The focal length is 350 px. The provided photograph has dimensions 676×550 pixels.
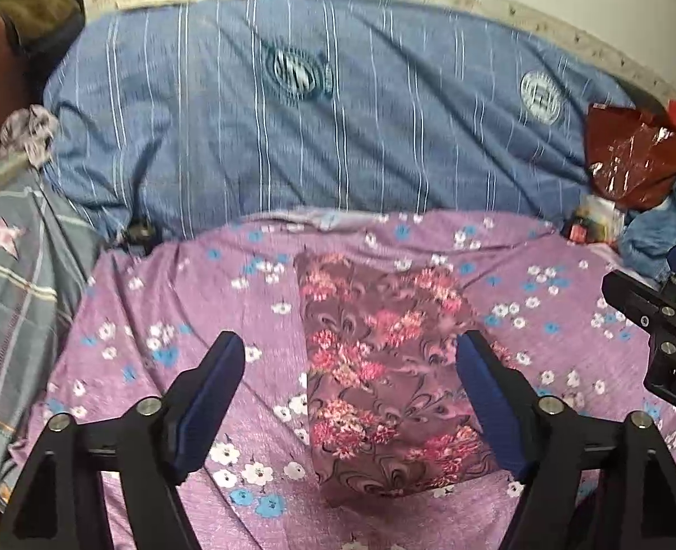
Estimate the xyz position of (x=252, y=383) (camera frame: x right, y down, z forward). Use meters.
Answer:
(-0.088, 0.112, 0.335)

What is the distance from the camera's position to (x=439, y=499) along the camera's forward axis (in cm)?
25.6

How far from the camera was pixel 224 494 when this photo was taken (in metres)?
0.245

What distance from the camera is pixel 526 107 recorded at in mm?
587

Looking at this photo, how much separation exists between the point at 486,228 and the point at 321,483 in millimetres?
508

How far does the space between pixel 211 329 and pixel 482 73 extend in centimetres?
65.8

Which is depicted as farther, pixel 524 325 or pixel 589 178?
pixel 589 178

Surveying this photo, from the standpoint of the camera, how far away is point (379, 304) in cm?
39.9

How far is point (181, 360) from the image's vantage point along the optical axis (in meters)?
0.339

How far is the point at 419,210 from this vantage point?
2.025 ft

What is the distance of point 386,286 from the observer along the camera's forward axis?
1.389 ft

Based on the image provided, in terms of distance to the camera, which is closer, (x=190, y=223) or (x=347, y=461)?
(x=347, y=461)

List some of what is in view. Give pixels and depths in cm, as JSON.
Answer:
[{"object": "purple flowered sheet", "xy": [188, 336], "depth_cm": 36.0}, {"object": "blue striped quilt", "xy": [323, 112], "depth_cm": 53.8}, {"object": "red bag", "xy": [636, 152], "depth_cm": 53.2}]

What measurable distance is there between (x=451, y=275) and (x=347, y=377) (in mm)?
223

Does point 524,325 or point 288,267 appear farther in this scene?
point 288,267

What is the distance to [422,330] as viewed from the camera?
0.360 m

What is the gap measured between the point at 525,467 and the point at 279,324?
1.210 feet

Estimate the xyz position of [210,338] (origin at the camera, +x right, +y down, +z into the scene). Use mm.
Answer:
(-148, 75, 378)
